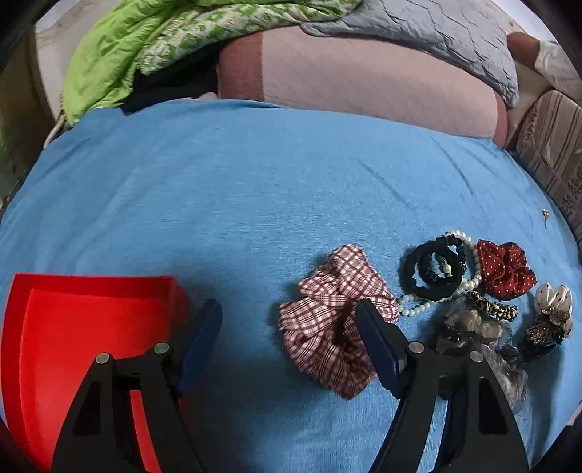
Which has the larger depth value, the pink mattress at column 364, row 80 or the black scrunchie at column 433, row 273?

the pink mattress

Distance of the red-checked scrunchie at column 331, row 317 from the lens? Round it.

12 cm

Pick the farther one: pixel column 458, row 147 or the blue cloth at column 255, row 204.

pixel column 458, row 147

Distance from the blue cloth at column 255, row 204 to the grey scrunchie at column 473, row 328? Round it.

22 cm

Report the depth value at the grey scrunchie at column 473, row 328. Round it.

11 cm

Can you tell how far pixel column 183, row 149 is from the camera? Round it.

26 cm

